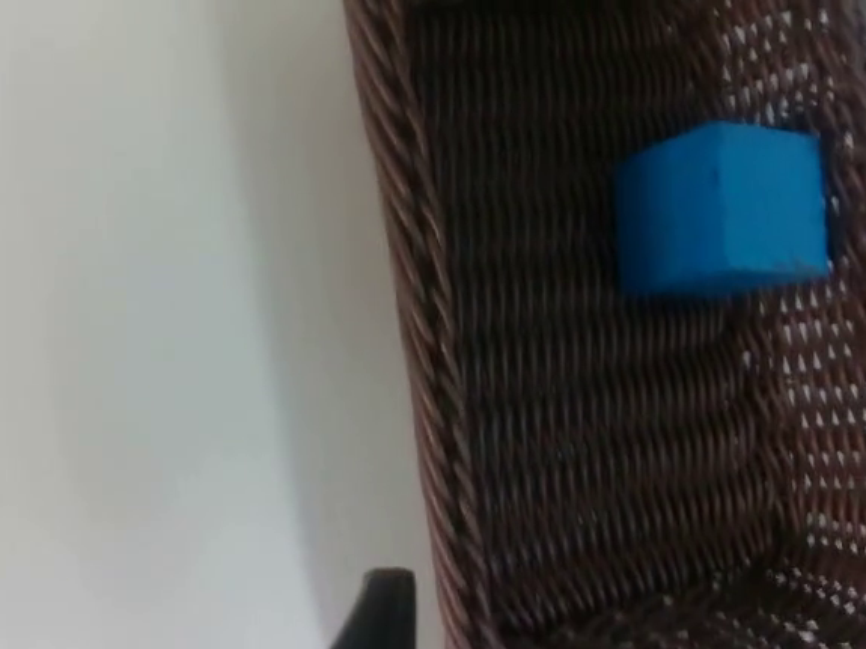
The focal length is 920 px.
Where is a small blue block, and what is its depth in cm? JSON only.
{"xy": [720, 202], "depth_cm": 29.7}
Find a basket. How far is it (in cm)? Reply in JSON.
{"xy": [648, 470], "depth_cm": 34.3}
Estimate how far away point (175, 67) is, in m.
0.306
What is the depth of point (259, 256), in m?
0.311
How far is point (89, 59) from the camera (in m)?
0.296
